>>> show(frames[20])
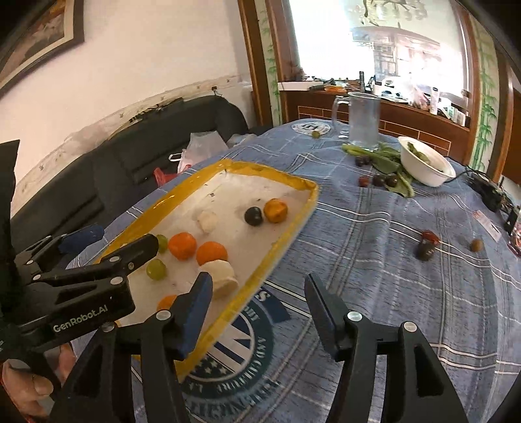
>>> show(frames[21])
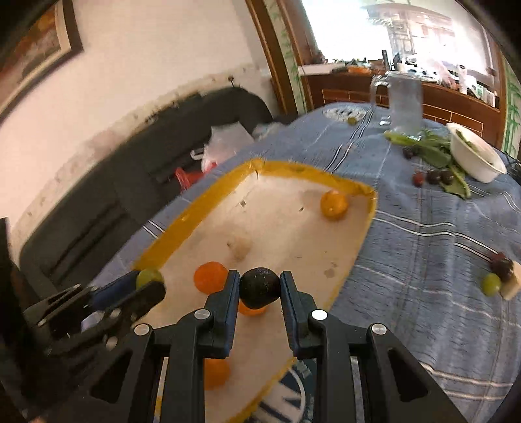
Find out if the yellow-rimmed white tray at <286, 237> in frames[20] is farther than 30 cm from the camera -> no
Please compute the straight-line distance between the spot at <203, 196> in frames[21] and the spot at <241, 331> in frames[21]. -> 16.9 cm
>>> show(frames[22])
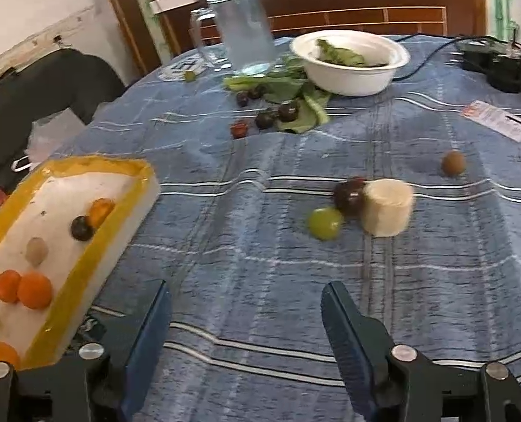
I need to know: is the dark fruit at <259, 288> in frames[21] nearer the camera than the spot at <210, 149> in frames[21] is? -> yes
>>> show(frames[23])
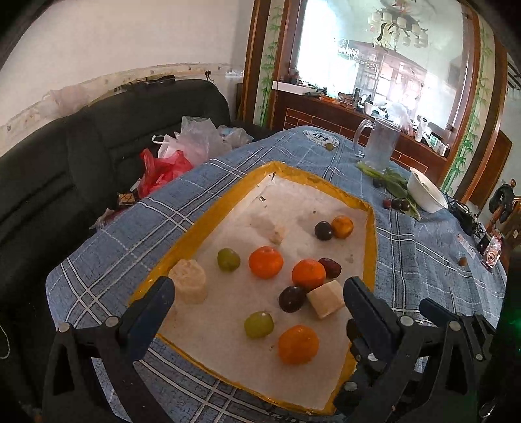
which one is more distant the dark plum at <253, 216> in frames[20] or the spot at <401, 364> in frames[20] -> the dark plum at <253, 216> in frames[20]
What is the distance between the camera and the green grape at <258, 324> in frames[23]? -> 15.4 cm
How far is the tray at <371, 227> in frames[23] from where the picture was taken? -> 25.7 cm
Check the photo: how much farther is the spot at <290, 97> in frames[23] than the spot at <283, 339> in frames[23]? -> 96.9 cm
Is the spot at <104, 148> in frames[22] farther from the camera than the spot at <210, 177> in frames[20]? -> yes
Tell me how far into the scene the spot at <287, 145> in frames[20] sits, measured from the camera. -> 47.6 cm
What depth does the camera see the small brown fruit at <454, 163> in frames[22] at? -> 25.2 cm
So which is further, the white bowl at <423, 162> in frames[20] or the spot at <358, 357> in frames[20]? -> the white bowl at <423, 162> in frames[20]
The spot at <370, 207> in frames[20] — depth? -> 26.5 cm
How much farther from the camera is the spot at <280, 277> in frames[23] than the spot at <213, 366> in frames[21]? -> 9.3 cm
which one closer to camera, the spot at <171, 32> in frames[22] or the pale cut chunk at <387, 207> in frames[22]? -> the pale cut chunk at <387, 207> in frames[22]
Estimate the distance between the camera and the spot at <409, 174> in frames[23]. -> 52.5 cm
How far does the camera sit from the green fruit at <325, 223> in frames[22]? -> 23.8 cm
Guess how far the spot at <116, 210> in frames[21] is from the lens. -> 76.2 cm
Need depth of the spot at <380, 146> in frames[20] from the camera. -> 40.1 cm
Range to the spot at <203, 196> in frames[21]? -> 25.1 cm
